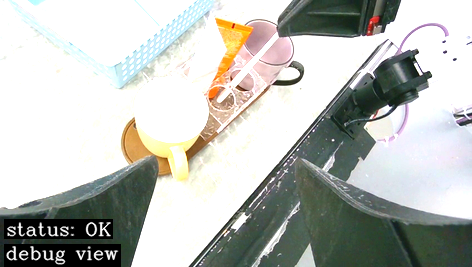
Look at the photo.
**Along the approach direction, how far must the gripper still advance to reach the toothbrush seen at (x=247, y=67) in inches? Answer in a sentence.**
I'd say 7.3 inches.

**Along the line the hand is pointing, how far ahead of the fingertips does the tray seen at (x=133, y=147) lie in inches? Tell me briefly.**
4.6 inches more.

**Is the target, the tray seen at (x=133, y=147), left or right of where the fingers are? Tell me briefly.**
Left, judging by the image.

